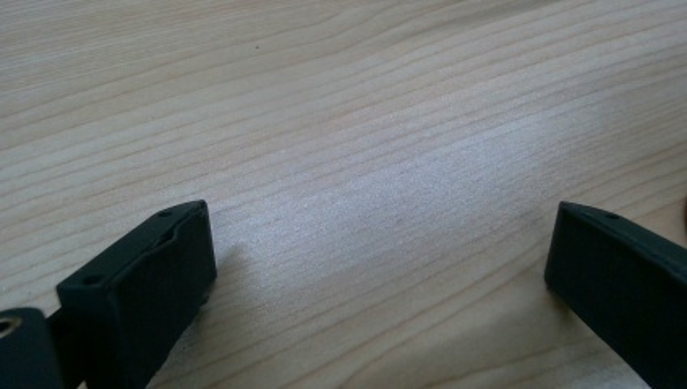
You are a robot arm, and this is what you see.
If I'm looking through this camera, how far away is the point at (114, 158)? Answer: around 11.5cm
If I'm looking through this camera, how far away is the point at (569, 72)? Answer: around 13.2cm
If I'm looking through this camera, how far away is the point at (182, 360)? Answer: around 8.8cm
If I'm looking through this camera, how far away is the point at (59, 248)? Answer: around 10.1cm
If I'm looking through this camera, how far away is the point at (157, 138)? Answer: around 11.8cm
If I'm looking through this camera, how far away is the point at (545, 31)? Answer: around 14.2cm
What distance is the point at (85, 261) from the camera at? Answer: around 10.0cm
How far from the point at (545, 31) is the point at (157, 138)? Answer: around 15.4cm
